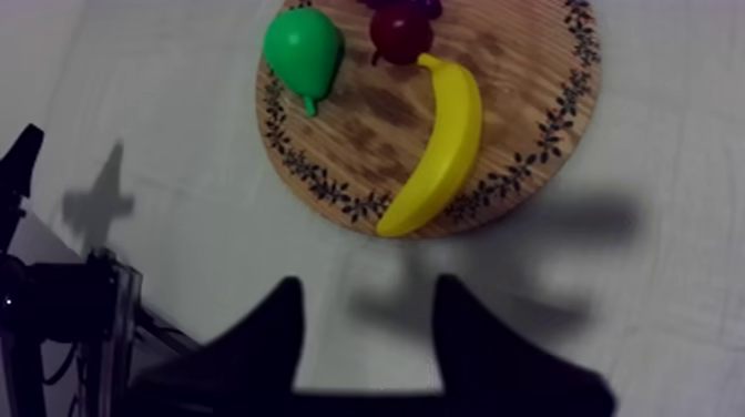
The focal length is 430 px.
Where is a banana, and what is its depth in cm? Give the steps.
Position in the image: (438, 144)
Endpoints: (416, 229), (458, 63)
Span in pixels = √((458 - 416)² + (229 - 63)²) = 171 px
Real span ≈ 12.3 cm
Depth = focal length × real span / span in pixels = 430 × 12.3 / 171 = 30.9 cm
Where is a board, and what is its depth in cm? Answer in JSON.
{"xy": [533, 79], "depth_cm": 29.9}
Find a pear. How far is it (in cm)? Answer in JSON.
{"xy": [303, 51], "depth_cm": 32.9}
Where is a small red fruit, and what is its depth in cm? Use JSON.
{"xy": [399, 34], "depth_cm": 31.0}
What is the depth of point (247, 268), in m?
0.381
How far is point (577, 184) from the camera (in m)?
0.288
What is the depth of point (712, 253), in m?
0.245
